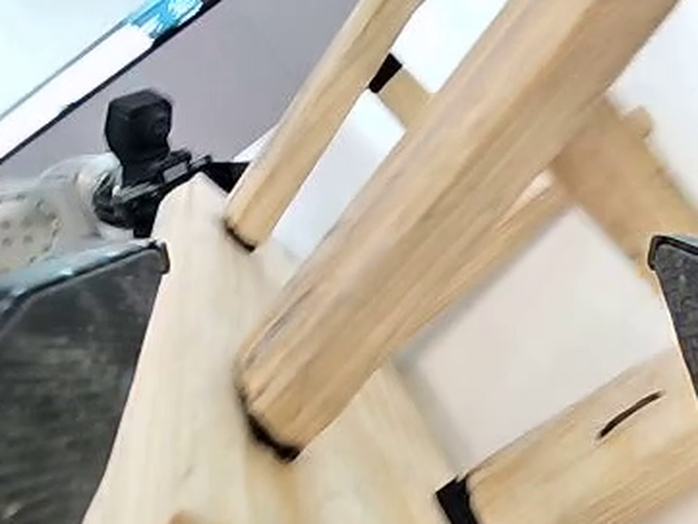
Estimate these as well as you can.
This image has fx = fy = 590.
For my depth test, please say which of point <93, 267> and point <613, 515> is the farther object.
point <613, 515>
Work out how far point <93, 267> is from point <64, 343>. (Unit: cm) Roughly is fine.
approximately 1 cm
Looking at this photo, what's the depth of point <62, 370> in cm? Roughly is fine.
approximately 8 cm
